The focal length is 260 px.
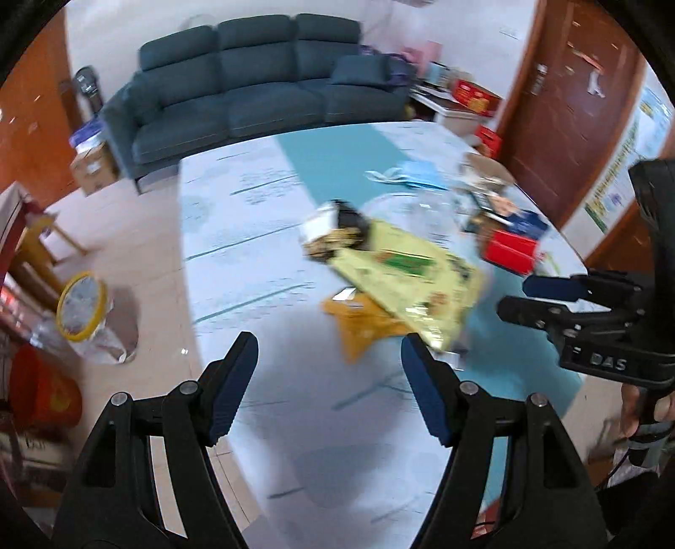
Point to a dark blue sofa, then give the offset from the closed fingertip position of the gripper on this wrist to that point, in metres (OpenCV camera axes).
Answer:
(254, 84), offset (-0.665, -1.560, 1.555)

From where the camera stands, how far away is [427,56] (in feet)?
6.652

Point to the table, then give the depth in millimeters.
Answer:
[254, 237], 345 millimeters

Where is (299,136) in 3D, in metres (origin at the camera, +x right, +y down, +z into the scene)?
(-0.077, -0.296, 0.529)

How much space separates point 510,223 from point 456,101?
2312 millimetres

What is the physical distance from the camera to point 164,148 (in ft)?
4.100

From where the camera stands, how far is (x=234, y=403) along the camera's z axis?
3.18 inches

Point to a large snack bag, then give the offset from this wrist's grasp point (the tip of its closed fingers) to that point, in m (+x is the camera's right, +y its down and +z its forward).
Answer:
[405,275], offset (0.074, -0.027, 0.132)

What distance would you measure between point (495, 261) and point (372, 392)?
10.80 inches

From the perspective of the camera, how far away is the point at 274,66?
164.9cm

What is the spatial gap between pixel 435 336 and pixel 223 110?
69.81 inches

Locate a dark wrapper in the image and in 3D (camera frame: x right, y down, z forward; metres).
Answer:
[337,229], at (0.004, -0.043, 0.289)

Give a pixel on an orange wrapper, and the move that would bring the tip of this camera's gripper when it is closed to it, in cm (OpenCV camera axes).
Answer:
(362, 326), offset (2.9, 2.4, 12.5)

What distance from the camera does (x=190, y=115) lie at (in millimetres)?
1305

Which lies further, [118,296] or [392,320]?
[118,296]

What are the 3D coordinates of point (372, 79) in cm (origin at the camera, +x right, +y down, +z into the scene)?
(32.2, -156.2, 171.7)

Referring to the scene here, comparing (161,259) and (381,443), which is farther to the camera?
(161,259)

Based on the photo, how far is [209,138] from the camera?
1378mm

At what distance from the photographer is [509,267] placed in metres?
0.340

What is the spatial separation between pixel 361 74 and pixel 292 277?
217.2 centimetres

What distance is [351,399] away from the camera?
0.232 meters

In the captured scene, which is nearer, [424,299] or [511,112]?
[424,299]

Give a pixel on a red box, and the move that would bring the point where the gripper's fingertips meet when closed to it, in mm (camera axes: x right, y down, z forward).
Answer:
(510, 251), offset (269, -58, 197)
